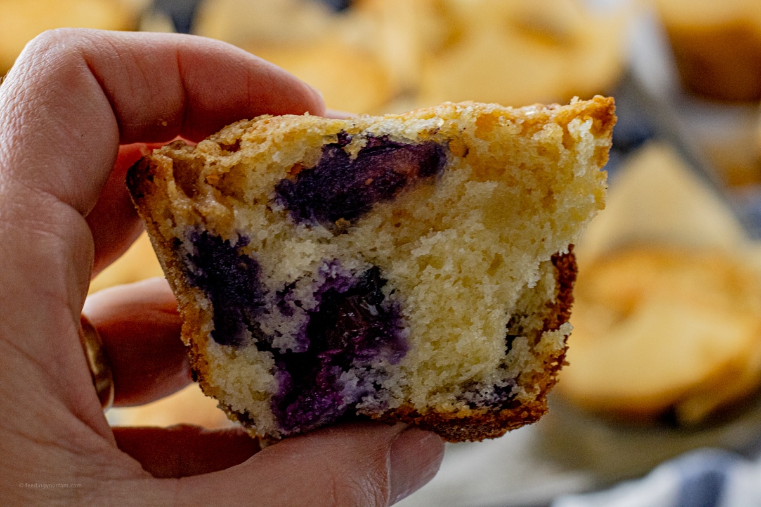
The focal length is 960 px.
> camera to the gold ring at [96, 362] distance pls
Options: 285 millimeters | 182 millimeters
182 millimeters
